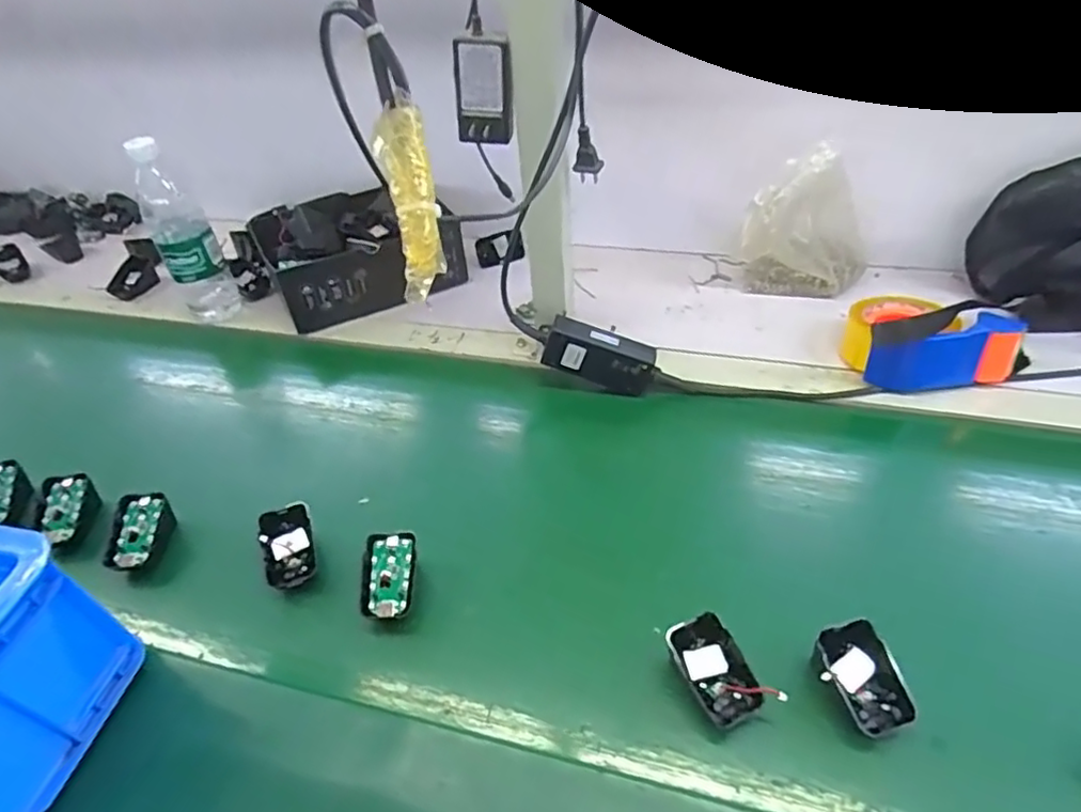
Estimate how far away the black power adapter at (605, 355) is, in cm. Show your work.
Edge pixels: (547, 337), (652, 377)
True span ≈ 12.0 cm
Span in pixels = √((652 − 547)² + (377 − 337)²) = 112 px
Focal length ≈ 640 px
Distance from the camera = focal length × true span / span in pixels = 640 × 12.0 / 112 = 68.6 cm
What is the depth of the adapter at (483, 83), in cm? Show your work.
Edge pixels: (482, 35), (486, 144)
True span ≈ 9.4 cm
Span in pixels = √((486 − 482)² + (144 − 35)²) = 109 px
Distance from the camera = focal length × true span / span in pixels = 640 × 9.4 / 109 = 55.2 cm
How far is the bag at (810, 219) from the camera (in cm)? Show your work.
Edge pixels: (823, 142), (822, 297)
True span ≈ 18.8 cm
Span in pixels = √((823 − 822)² + (297 − 142)²) = 155 px
Distance from the camera = focal length × true span / span in pixels = 640 × 18.8 / 155 = 77.6 cm
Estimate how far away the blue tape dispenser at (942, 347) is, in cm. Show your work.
Edge pixels: (864, 347), (1027, 330)
True span ≈ 17.1 cm
Span in pixels = √((1027 − 864)² + (347 − 330)²) = 164 px
Distance from the camera = focal length × true span / span in pixels = 640 × 17.1 / 164 = 66.7 cm
